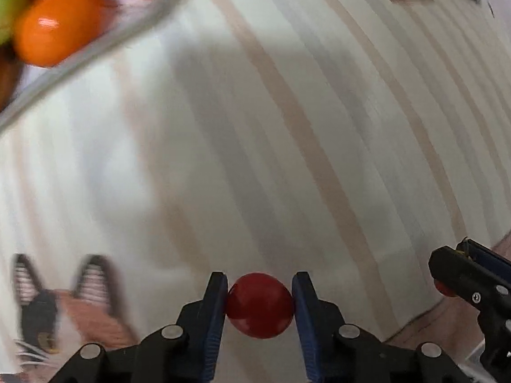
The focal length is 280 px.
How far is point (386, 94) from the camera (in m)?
0.160
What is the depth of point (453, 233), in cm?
15.5
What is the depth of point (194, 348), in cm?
7.0
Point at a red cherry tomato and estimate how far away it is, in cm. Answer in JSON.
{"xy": [259, 305], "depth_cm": 9.8}
